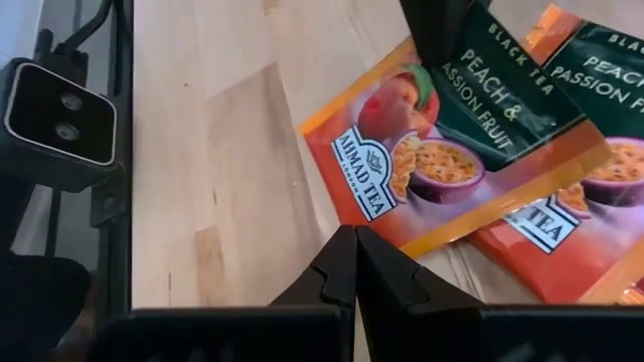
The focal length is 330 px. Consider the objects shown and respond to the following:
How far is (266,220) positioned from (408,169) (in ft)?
0.20

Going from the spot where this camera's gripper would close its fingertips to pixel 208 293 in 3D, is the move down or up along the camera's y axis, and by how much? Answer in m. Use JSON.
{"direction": "down", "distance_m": 0.026}

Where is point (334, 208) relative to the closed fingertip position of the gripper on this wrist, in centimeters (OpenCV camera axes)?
(-0.7, -0.9, 1.1)

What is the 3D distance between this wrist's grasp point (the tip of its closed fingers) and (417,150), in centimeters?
3.4

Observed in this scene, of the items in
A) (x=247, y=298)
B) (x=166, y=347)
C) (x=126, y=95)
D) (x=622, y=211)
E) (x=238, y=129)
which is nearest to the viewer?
(x=166, y=347)

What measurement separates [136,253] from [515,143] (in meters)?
0.16

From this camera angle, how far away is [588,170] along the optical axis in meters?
0.08

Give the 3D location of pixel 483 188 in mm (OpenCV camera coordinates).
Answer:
(45, 2, 93)

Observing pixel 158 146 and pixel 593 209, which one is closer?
pixel 593 209

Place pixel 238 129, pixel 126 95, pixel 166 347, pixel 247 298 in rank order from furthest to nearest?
pixel 126 95, pixel 238 129, pixel 247 298, pixel 166 347

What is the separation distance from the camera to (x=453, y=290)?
63mm

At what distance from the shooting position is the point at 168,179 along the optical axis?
0.16m

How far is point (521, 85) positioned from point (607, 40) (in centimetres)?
3.4

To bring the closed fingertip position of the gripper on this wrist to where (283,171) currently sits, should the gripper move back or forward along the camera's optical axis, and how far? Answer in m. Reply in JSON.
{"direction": "forward", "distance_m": 0.026}

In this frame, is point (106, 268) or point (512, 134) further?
point (106, 268)

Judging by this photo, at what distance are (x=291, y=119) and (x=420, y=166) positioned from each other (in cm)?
6.4

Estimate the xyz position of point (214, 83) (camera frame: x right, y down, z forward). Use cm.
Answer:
(-5.8, -5.1, 17.0)

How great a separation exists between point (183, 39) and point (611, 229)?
21.8 cm

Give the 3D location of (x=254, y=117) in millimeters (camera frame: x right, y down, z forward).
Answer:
(-33, -30, 151)

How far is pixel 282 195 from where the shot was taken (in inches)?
5.17

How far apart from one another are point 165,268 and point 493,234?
0.425 ft

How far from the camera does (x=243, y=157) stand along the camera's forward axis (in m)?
0.15

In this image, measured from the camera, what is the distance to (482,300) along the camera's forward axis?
3.67 inches

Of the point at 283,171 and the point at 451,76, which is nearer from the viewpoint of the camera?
the point at 451,76

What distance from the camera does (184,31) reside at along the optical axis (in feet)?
0.65

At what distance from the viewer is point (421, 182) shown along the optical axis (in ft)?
0.33

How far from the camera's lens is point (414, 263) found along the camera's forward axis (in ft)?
0.25
